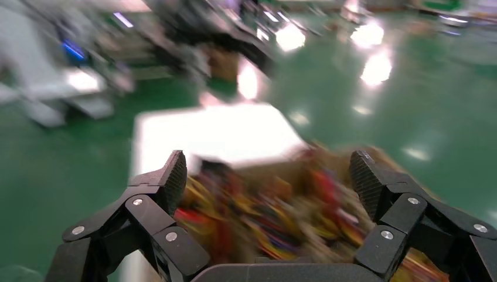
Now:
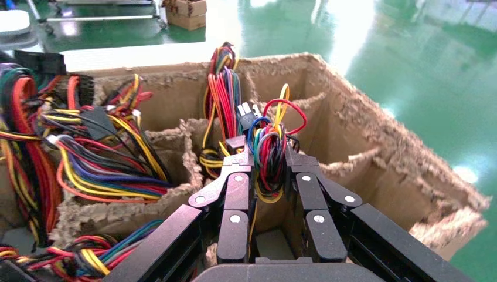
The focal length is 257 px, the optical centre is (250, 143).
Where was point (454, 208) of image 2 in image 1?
hidden
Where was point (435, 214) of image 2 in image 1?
hidden
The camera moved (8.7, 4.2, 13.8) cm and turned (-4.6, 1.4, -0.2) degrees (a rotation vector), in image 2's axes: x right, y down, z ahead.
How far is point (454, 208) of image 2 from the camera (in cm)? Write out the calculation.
Match in image 1: hidden, so can't triangulate
Depth: about 19.4 cm
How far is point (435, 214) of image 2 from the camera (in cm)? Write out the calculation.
Match in image 1: hidden, so can't triangulate
Depth: about 20.6 cm
